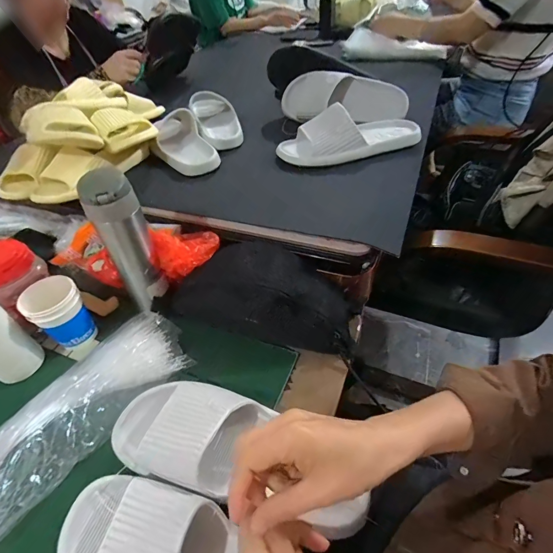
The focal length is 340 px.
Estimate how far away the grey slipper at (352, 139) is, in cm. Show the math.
Edges: (276, 155), (413, 121)
Real span across the line of sight ≈ 27.2 cm
Apparent span = √((413 − 276)² + (155 − 121)²) = 141 px
Depth = focal length × real span / apparent span = 340 × 27.2 / 141 = 65.6 cm
